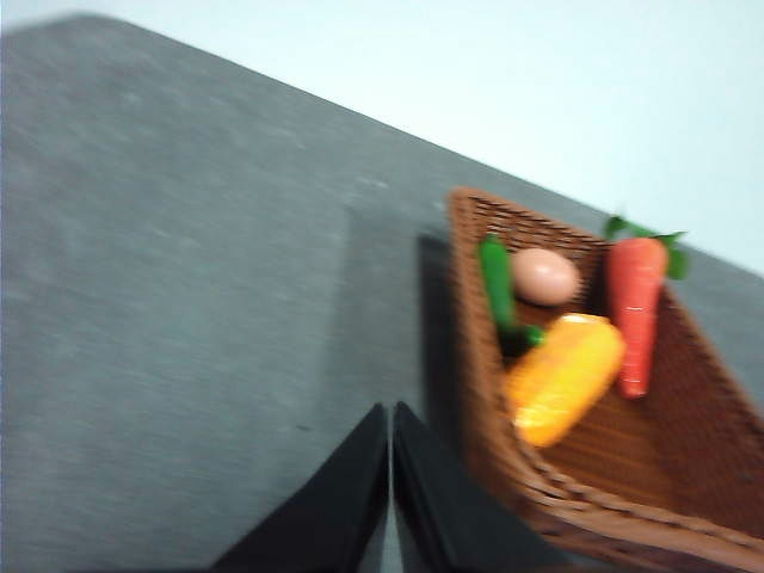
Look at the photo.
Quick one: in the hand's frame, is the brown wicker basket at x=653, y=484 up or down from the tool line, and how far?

Looks like 15.2 centimeters down.

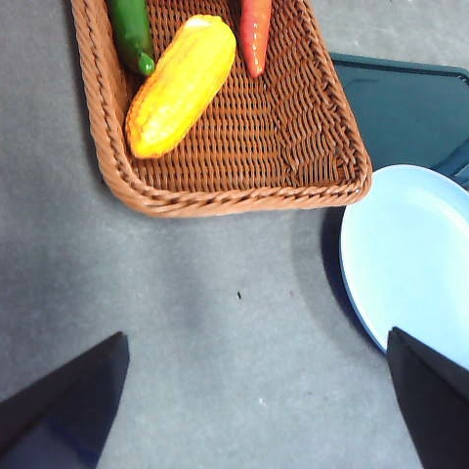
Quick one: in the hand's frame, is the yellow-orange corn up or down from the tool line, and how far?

Looks like 7.0 centimeters up.

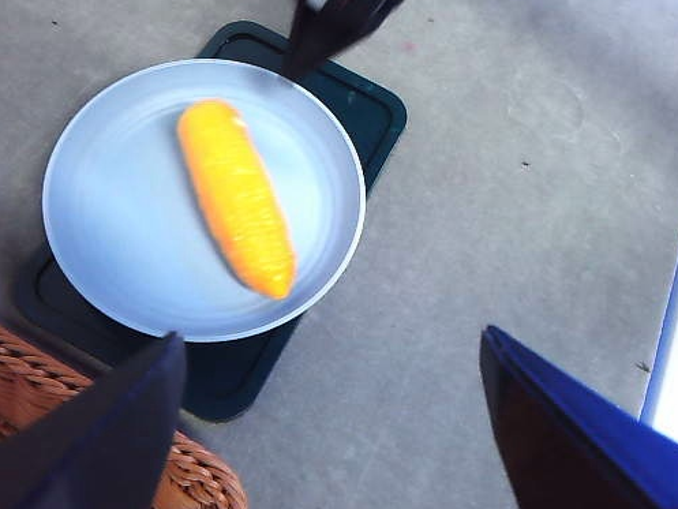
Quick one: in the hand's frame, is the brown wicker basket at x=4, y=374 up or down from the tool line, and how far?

Looks like 12.4 centimeters down.

